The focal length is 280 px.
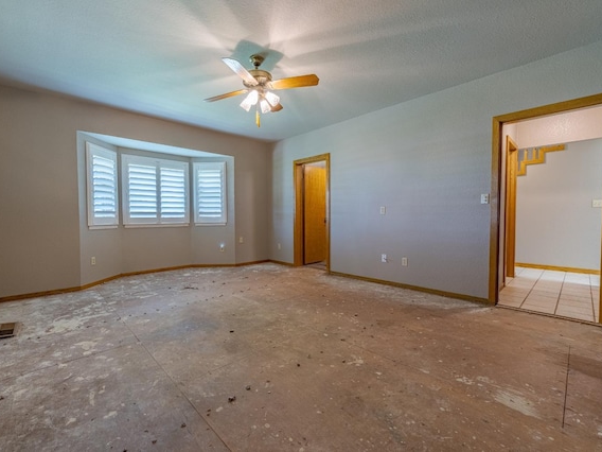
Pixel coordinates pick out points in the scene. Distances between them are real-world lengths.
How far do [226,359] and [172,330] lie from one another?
0.83 meters

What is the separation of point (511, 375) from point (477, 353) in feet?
0.96

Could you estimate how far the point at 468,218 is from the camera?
358 centimetres

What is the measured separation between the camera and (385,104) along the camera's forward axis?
4196 mm

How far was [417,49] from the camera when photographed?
2805 millimetres

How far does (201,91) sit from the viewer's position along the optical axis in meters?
3.59

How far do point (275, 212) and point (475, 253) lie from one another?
3.95 m

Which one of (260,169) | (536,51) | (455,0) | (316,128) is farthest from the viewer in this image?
(260,169)

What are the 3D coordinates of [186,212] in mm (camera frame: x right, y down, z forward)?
(-2376, -273, 5695)

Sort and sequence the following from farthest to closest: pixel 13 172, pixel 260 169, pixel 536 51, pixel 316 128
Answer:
pixel 260 169
pixel 316 128
pixel 13 172
pixel 536 51

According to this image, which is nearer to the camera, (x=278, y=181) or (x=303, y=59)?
(x=303, y=59)

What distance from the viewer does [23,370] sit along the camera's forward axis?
1.91 meters

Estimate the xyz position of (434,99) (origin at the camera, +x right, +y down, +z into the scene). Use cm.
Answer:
(177, -170, 383)

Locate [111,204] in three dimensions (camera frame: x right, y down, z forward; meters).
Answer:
(-3.19, -0.37, 4.62)

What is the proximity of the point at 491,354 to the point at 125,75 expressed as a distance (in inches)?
178

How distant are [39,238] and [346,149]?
469 centimetres

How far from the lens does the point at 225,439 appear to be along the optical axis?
1.35 meters

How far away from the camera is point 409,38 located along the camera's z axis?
8.64 feet

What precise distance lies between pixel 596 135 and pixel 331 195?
3935 mm

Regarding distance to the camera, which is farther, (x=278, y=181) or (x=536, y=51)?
(x=278, y=181)

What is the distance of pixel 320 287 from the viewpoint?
4283mm

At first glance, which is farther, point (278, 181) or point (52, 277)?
point (278, 181)

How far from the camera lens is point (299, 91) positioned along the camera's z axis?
11.9 ft
